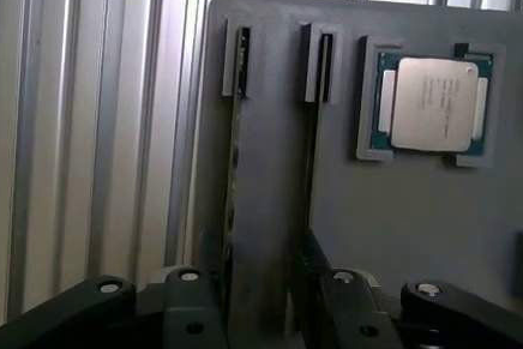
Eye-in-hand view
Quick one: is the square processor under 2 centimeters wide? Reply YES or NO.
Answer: NO
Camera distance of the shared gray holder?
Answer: roughly 23.1 centimeters
